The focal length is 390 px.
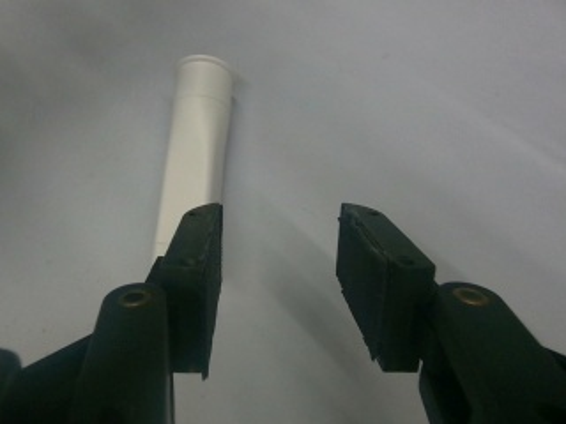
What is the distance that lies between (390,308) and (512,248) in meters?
0.086

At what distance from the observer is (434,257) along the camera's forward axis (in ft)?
0.456

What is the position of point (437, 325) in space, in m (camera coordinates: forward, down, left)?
(0.067, 0.019, -0.026)

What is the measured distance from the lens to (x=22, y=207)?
0.166 m

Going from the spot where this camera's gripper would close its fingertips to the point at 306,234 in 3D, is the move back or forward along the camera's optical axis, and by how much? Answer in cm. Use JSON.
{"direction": "forward", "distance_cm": 3.5}

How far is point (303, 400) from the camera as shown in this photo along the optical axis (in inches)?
5.08

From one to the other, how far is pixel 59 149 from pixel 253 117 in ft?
0.312

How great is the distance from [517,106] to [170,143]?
0.433 feet

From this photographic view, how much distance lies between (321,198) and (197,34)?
0.349 feet

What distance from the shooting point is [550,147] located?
0.147m

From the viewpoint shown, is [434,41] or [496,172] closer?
[496,172]

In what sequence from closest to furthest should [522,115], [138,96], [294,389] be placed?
1. [294,389]
2. [522,115]
3. [138,96]

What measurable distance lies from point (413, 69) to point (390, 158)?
0.042 metres

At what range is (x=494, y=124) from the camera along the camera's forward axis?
15.2 cm

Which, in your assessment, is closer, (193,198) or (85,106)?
(193,198)

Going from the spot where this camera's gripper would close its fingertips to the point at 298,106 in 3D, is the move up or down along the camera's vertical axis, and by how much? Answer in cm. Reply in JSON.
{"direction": "up", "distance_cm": 5.1}

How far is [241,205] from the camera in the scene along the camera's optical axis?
6.06 inches

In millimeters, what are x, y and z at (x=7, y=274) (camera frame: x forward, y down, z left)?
(156, 28, 120)

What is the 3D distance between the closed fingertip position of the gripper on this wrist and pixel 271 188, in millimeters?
45

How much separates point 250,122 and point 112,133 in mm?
66

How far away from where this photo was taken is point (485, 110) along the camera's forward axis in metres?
0.154

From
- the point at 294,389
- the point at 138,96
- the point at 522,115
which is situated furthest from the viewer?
the point at 138,96

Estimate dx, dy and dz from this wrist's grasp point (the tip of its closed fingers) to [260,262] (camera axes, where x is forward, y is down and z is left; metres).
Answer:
(0.033, 0.013, 0.007)

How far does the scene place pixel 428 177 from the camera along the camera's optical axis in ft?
0.488

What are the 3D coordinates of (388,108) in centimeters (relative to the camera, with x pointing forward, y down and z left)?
(16.0, -4.2, -4.2)

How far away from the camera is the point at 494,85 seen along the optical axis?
0.516 feet

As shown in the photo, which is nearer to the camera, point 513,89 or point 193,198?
point 193,198
